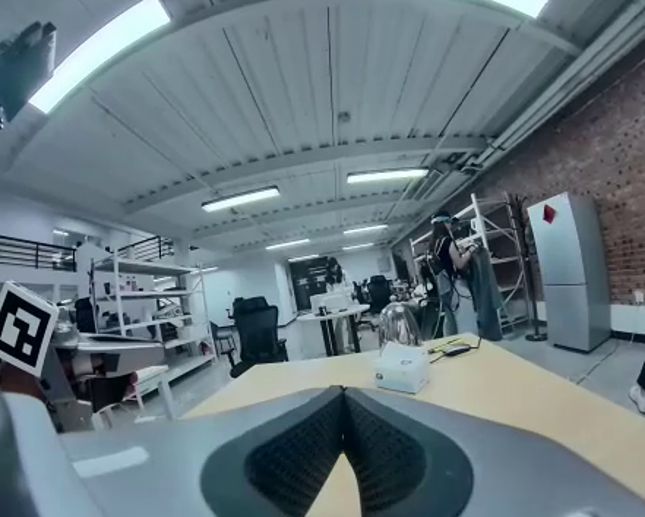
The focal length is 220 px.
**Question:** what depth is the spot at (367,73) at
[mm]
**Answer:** about 1695 mm

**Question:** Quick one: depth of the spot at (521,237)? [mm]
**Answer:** about 2391 mm

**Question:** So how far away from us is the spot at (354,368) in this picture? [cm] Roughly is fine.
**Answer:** about 72 cm

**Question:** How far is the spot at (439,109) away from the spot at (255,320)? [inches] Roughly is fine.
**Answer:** about 126 in

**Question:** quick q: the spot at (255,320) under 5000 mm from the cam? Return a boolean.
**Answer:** true

